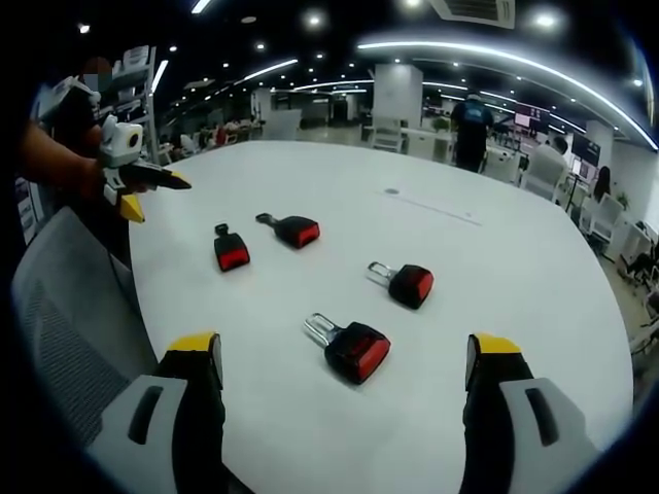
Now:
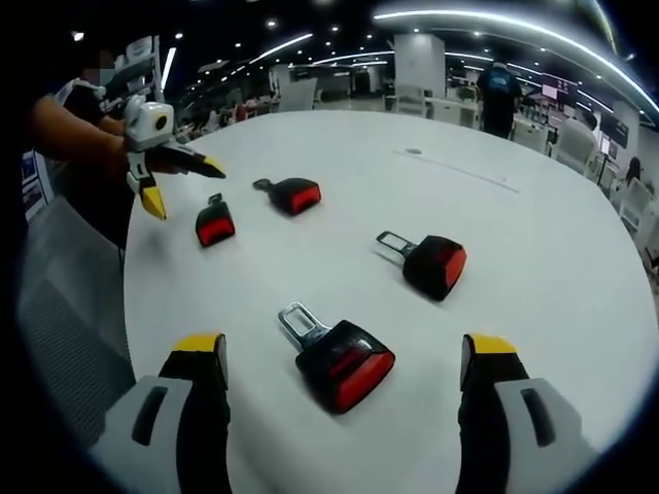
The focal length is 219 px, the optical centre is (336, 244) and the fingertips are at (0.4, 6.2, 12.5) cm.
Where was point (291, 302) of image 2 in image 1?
[312, 312]
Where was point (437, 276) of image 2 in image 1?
[413, 293]
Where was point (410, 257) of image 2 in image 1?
[393, 280]
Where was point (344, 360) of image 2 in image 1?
[359, 345]
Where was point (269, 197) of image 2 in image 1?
[274, 231]
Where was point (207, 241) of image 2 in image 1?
[226, 267]
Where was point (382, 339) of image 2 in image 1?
[379, 335]
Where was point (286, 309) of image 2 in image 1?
[309, 317]
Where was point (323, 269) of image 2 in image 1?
[330, 289]
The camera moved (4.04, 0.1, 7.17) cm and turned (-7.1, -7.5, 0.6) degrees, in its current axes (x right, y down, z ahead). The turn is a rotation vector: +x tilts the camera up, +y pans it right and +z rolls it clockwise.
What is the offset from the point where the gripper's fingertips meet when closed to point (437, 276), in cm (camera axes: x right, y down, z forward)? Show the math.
Same point in image 1: (413, 293)
Lens distortion: too large to triangulate
Depth by eye ≈ 15.9 cm
Right of the camera ≈ 7.9 cm
Down from the camera ≈ 2.5 cm
Offset = (right, down, depth) - fingertips = (7.9, 2.5, 15.9) - (0.4, 6.2, 12.5) = (7.5, -3.7, 3.4) cm
Between the fingers? no
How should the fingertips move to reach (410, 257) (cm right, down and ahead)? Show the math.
Same point in image 1: (393, 280)
Lens distortion: small
Without the rotation = (393, 280) rotated by (7.1, 7.5, -0.6) degrees = (424, 253)
Shift in x = 424 - 410 = 14 px
Pixels from centre = 424 - 336 = 88 px
Depth = (focal length · move right - pixels from centre · move ahead) / shift = (219 · 4.04 - 88 · 7.17) / 14 = (884.76 - 630.96) / 14 = 253.8 / 14 = 18.1 cm
Right of the camera ≈ 6.3 cm
Down from the camera ≈ 1.2 cm
Offset = (right, down, depth) - fingertips = (6.3, 1.2, 18.1) - (0.4, 6.2, 12.5) = (5.9, -5.0, 5.6) cm
Between the fingers? no
